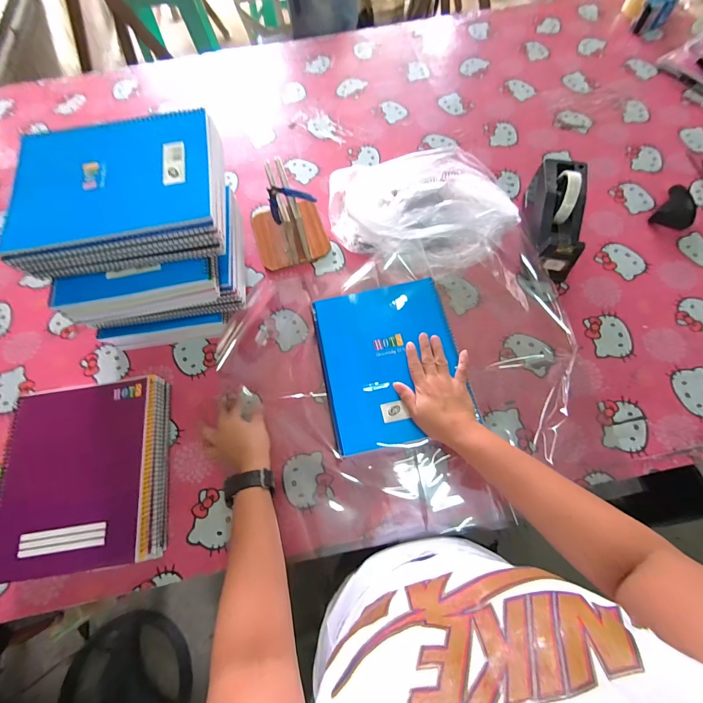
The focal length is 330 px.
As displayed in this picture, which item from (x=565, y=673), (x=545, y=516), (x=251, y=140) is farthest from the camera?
(x=251, y=140)

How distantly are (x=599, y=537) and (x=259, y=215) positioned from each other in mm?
729

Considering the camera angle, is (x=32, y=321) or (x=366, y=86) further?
(x=366, y=86)

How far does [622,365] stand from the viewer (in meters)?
0.556

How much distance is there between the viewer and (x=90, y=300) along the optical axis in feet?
1.528

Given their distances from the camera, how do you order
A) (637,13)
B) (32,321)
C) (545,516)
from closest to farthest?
(545,516) → (32,321) → (637,13)

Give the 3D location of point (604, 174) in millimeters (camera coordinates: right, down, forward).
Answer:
(542, -378, 714)

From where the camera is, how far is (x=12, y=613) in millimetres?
462

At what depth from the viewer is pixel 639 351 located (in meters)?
0.565

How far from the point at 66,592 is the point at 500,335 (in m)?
0.766

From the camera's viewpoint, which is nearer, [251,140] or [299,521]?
[299,521]

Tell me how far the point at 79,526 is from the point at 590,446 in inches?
29.85

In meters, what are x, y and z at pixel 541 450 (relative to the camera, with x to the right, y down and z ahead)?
(0.291, 0.151, 0.512)

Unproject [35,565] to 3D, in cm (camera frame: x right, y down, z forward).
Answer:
(-41.6, 28.2, 44.0)

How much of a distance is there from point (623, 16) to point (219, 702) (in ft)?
5.322

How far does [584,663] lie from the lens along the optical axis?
0.190m

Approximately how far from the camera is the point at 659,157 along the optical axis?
28.07 inches

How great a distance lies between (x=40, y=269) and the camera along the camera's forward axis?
0.425 m

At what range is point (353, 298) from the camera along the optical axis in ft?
1.839

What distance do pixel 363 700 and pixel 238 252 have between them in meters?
0.554

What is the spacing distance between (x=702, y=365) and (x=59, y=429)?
1.020 meters

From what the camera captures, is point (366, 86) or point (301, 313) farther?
point (366, 86)

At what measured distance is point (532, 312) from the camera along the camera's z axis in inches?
23.15
